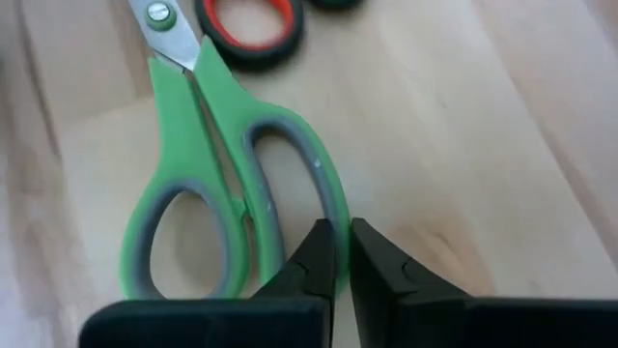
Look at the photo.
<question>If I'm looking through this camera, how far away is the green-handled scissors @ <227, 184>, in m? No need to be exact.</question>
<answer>0.11 metres</answer>
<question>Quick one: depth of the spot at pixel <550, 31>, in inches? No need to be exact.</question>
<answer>5 inches</answer>
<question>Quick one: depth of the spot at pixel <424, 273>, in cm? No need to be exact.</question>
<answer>7 centimetres</answer>
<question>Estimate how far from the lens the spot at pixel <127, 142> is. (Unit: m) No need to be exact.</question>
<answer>0.11 metres</answer>
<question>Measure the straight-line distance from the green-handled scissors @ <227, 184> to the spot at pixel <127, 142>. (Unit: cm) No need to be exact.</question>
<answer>4 centimetres</answer>
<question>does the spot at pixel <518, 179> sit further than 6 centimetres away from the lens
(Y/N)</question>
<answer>Y</answer>
